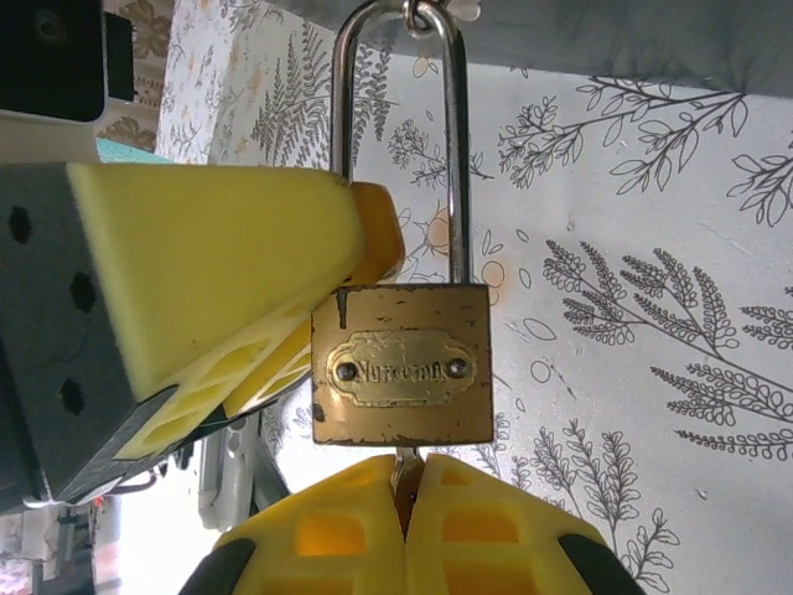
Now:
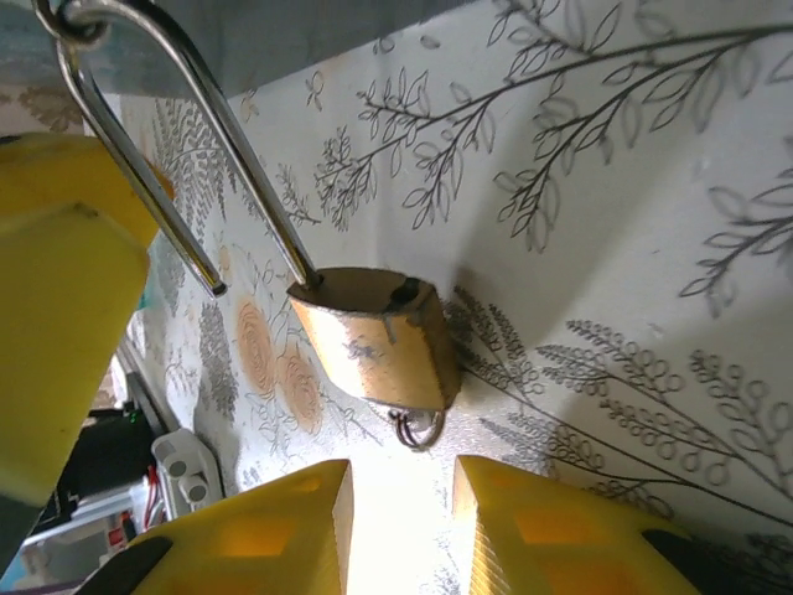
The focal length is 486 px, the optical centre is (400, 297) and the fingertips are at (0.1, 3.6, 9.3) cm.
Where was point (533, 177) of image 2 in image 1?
[781, 162]
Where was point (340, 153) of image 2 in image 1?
[540, 118]
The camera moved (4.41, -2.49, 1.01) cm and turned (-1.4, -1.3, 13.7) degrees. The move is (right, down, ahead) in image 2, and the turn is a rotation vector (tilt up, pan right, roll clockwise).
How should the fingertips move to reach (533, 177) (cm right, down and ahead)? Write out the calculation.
Match in image 1: (781, 162)
Lens distortion: small
With the camera's turn undone = (781, 162) rotated by (1.4, 1.3, -13.7) degrees = (757, 56)
Disparity in x = 757 - 533 = 224 px
Pixels from centre = 757 - 400 = 357 px
Depth = (focal length * move right - pixels from centre * move ahead) / disparity = (486 * 4.41 - 357 * 1.01) / 224 = (2143.26 - 360.57) / 224 = 1782.69 / 224 = 8.0 cm
Right of the camera = (x - centre x) * depth / focal length = (533 - 400) * 8.0 / 486 = 2.2 cm
Down from the camera = (y - centre y) * depth / focal length = (177 - 297) * 8.0 / 486 = -2.0 cm
Offset = (right, down, depth) - fingertips = (2.2, -2.0, 8.0) - (0.1, 3.6, 9.3) = (2.1, -5.6, -1.3) cm
Would the fingertips close on that exact spot? no
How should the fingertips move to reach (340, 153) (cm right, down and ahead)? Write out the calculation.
Match in image 1: (540, 118)
Lens distortion: small
With the camera's turn undone = (540, 118) rotated by (1.4, 1.3, -13.7) degrees = (505, 73)
Disparity in x = 505 - 340 = 165 px
Pixels from centre = 505 - 400 = 105 px
Depth = (focal length * move right - pixels from centre * move ahead) / disparity = (486 * 4.41 - 105 * 1.01) / 165 = (2143.26 - 106.05) / 165 = 2037.21 / 165 = 12.3 cm
Right of the camera = (x - centre x) * depth / focal length = (340 - 400) * 12.3 / 486 = -1.5 cm
Down from the camera = (y - centre y) * depth / focal length = (153 - 297) * 12.3 / 486 = -3.6 cm
Offset = (right, down, depth) - fingertips = (-1.5, -3.6, 12.3) - (0.1, 3.6, 9.3) = (-1.6, -7.2, 3.0) cm
Would the fingertips close on that exact spot? no
